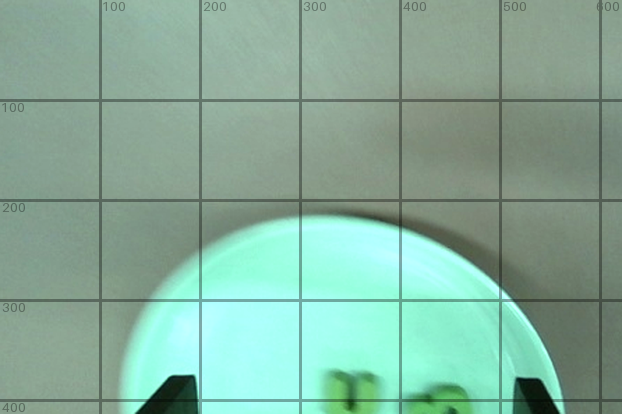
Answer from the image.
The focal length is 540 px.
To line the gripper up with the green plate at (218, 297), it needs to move 2.7 in left.
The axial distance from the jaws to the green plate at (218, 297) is 3.5 in.
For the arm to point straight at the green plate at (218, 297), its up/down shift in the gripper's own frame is 0.4 in up.
